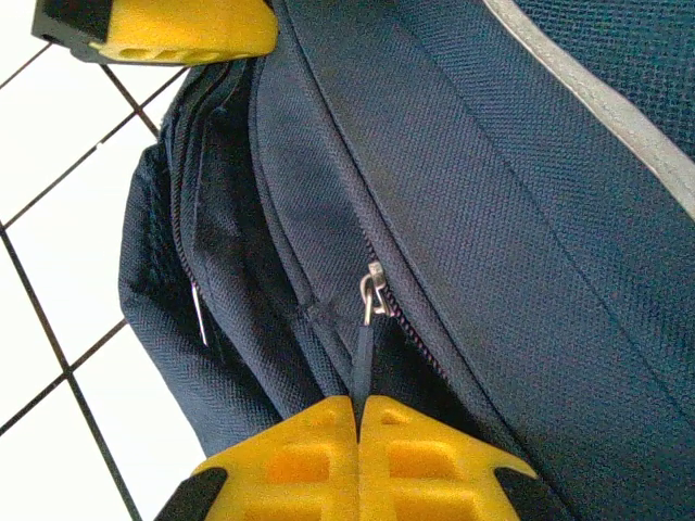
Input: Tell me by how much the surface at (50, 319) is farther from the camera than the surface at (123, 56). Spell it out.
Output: seven centimetres
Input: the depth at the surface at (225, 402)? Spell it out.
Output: twelve centimetres
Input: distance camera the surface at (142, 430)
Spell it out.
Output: eighteen centimetres
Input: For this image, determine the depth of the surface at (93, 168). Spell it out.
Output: twenty-three centimetres
